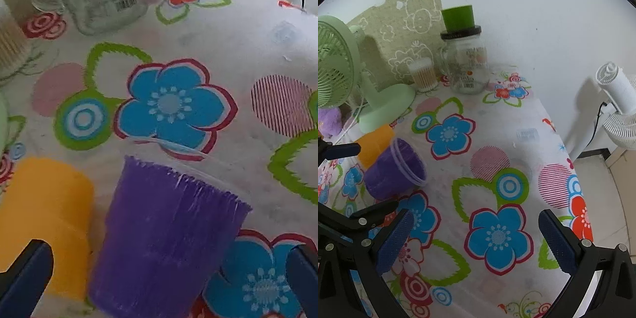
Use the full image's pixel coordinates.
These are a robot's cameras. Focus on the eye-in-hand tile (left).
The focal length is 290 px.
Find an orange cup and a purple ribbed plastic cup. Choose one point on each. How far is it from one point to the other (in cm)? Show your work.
Orange cup: at (42, 218), depth ≈ 13.2 cm
Purple ribbed plastic cup: at (165, 246), depth ≈ 11.5 cm
Offset across the image ≈ 6.1 cm
Depth offset = 13.2 - 11.5 = 1.7 cm
Straight-line distance = sqrt(offset across the image^2 + depth offset^2) = sqrt(6.1^2 + 1.7^2) = 6.3 cm
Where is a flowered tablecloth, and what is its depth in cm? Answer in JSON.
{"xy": [307, 58], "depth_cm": 21.6}
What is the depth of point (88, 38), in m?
0.263
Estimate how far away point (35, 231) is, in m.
0.127
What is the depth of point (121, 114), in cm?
21.7
